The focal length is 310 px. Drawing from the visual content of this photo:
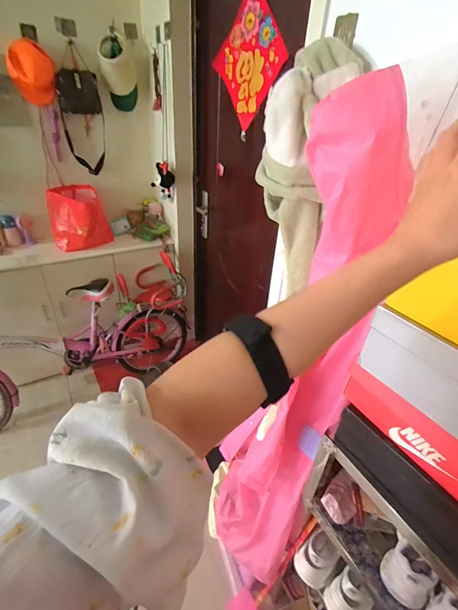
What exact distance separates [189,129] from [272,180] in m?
0.90

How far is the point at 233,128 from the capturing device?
4.245ft

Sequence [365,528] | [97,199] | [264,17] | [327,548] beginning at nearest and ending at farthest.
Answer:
1. [365,528]
2. [327,548]
3. [264,17]
4. [97,199]

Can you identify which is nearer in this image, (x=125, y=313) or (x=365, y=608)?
(x=365, y=608)

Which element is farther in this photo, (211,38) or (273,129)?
(211,38)

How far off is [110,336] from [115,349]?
0.322 ft

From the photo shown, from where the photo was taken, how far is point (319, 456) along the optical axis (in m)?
0.69

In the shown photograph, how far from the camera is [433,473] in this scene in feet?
1.59

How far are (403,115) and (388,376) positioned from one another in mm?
414

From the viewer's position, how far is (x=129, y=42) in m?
1.48

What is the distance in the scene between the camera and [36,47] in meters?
1.34

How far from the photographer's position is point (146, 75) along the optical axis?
5.240ft

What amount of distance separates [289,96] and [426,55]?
9.78 inches

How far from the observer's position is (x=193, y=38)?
129.9 centimetres

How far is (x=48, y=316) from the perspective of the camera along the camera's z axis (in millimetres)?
1603

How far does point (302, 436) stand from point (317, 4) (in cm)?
102.0

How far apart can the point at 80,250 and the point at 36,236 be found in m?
0.43

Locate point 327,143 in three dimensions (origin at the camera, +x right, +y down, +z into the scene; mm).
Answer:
(162, -268, 519)

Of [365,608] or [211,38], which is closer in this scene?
[365,608]

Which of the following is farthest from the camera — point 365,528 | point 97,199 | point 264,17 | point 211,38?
point 97,199

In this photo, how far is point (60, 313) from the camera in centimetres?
165.6

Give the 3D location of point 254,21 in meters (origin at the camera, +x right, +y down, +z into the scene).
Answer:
(0.087, -0.952, 1.053)

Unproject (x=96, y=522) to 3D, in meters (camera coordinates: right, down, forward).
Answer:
(-0.069, 0.113, 0.163)
